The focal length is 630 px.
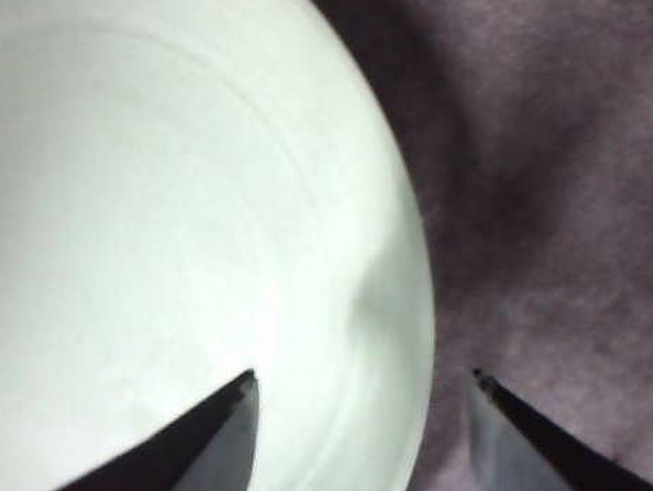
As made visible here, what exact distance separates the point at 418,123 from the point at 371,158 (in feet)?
0.054

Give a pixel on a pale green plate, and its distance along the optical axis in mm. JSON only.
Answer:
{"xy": [125, 210], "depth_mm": 175}

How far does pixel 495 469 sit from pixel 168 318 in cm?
10.0

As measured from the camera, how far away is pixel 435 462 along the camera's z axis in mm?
158

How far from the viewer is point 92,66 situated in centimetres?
17.2

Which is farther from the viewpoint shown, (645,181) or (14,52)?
(14,52)

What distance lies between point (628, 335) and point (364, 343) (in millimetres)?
62

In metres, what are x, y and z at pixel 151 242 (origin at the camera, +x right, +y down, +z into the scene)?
(-0.047, -0.001, 0.174)

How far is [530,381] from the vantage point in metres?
0.148

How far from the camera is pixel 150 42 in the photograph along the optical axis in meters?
0.166

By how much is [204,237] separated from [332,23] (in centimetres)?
6.3

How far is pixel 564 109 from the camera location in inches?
5.45

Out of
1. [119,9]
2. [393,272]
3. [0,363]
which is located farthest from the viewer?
[0,363]

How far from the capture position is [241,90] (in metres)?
0.159

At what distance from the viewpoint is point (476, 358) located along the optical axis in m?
0.152

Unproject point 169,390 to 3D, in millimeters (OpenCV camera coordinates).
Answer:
(-43, 40, 178)

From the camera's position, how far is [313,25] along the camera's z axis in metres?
0.137
